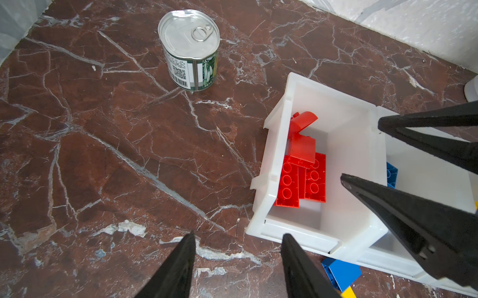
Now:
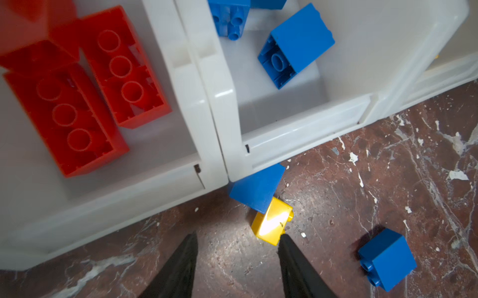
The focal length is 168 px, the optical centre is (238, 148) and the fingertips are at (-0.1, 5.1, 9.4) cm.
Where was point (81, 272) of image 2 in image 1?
[235, 250]
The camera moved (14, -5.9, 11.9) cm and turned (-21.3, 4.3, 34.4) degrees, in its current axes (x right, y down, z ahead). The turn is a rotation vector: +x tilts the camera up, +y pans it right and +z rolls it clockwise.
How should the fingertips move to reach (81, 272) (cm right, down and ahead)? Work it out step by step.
Same point in image 1: (235, 250)
Lens distortion: small
With the camera's turn undone = (235, 250) rotated by (21.3, -4.3, -34.4) degrees = (258, 170)
Disparity in x = 258 − 81 = 177 px
Pixels from centre = 258 − 238 = 20 px
Depth = (focal length × move right − pixels from centre × move ahead) / disparity = (168 × 14 − 20 × 11.9) / 177 = (2352 − 238) / 177 = 2114 / 177 = 11.9 cm
Right of the camera ≈ -11.2 cm
Down from the camera ≈ 8.3 cm
Offset = (right, down, depth) − fingertips = (-11.2, 8.3, 11.9) − (-0.1, 5.1, 9.4) = (-11.1, 3.2, 2.5) cm
If I closed now, would that point be between the fingertips? no
